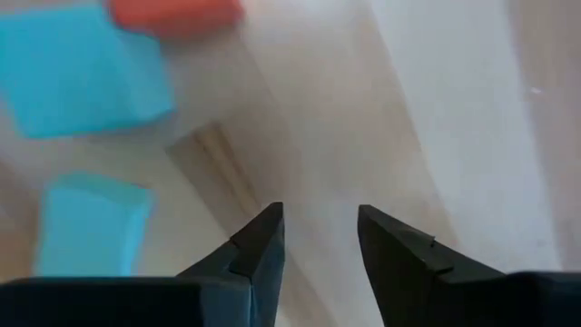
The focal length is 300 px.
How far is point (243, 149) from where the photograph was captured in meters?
0.11

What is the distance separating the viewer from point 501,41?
0.11m

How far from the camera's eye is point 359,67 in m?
0.10

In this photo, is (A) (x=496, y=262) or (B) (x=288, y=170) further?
(A) (x=496, y=262)

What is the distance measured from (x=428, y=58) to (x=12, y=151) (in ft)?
0.51

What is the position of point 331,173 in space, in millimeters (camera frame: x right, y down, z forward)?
(15, 3, 118)

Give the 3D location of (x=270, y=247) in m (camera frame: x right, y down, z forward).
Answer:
(-0.006, 0.020, 0.073)

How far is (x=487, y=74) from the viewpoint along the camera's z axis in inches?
4.32

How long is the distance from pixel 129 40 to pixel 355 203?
9.7 centimetres

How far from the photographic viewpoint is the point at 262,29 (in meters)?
0.10

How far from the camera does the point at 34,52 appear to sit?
0.229 feet

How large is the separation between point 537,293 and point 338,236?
93mm

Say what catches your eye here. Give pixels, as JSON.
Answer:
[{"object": "red block", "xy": [177, 14]}]

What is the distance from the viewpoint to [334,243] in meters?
0.13

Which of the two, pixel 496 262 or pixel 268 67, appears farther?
pixel 496 262

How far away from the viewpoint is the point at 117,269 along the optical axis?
0.342 feet
